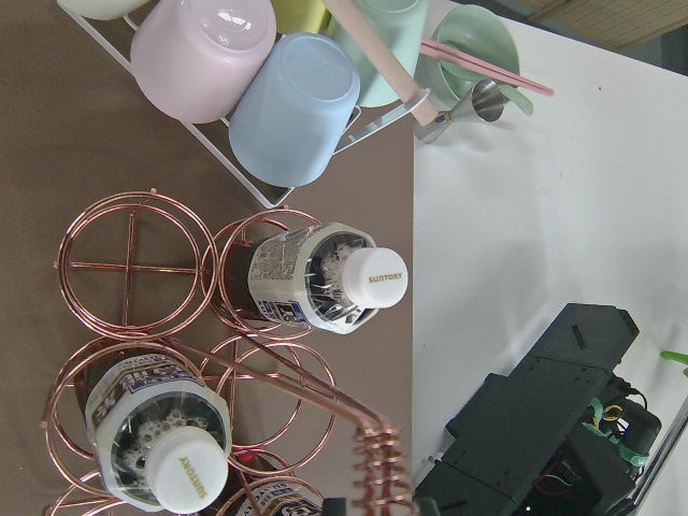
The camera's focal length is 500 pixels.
Question: Quick one: depth of the spot at pixel (604, 125)?
Answer: 80.6 cm

Question: How far from the camera would you say the spot at pixel (86, 66) is?
Answer: 38.2 cm

Question: I'd like the distance from the camera to the spot at pixel (272, 102).
Answer: 29.6 cm

Question: Tell me the distance between the camera and the spot at pixel (460, 477).
Answer: 55.8 cm

Question: Please report the distance between the lens and the spot at pixel (619, 444).
Answer: 67.9 cm

Question: So how much further back is the spot at pixel (591, 36) than the spot at pixel (631, 356), then?
Answer: 100.4 cm

Question: What's the straight distance from the spot at pixel (591, 36) over to the spot at pixel (619, 444)?
Answer: 165.9 cm

Question: What is the Euclidean distance between the spot at pixel (272, 102) and the spot at pixel (631, 356)?
Answer: 77.7 cm

